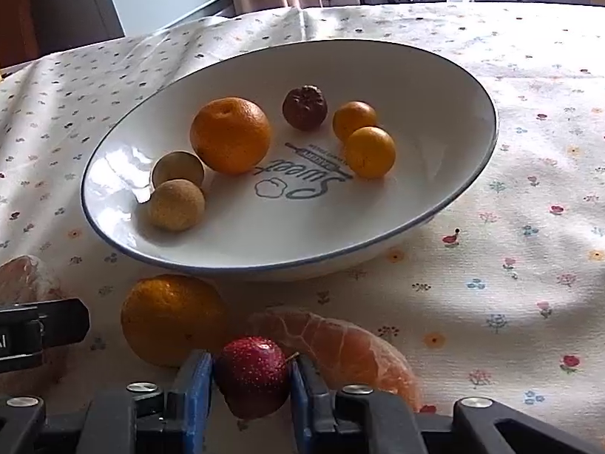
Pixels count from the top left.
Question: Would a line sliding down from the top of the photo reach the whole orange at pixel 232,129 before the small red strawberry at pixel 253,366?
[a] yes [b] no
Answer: a

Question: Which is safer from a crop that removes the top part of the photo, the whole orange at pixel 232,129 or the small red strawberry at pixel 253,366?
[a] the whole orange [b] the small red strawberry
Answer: b

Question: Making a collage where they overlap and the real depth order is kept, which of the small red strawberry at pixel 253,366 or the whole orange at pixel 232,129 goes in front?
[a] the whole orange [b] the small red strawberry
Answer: b

